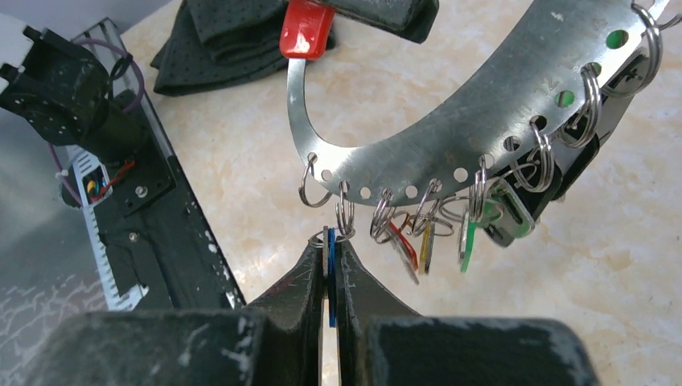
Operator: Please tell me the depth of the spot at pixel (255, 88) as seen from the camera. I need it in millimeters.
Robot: 444
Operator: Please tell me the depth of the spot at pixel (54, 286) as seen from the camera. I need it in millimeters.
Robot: 386
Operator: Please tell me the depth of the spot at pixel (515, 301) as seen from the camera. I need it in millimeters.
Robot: 276
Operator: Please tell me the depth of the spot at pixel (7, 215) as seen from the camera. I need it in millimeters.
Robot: 452
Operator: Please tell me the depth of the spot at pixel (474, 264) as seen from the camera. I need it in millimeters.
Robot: 295
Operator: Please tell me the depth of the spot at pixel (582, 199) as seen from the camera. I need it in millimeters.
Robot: 295
